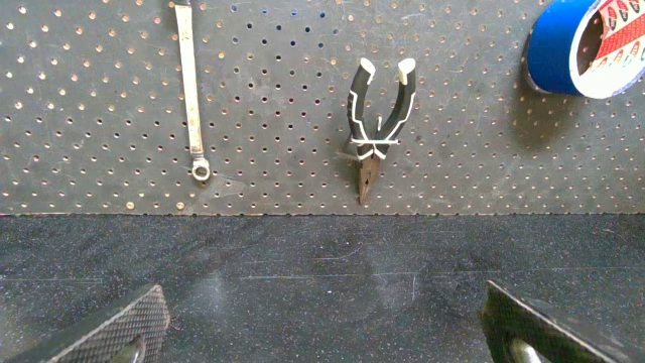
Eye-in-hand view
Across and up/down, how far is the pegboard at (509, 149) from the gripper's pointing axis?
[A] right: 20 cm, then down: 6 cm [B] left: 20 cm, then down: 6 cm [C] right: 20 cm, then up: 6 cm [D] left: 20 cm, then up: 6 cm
A
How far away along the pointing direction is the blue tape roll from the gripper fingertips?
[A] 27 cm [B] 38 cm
A
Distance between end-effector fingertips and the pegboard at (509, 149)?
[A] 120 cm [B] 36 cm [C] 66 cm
B
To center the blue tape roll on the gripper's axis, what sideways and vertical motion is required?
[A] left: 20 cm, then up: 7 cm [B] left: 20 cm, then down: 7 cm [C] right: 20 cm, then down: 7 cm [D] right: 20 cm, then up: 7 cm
D
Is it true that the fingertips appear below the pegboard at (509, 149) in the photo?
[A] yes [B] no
A
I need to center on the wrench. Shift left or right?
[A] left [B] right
A
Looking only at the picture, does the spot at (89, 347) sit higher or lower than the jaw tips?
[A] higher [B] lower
B
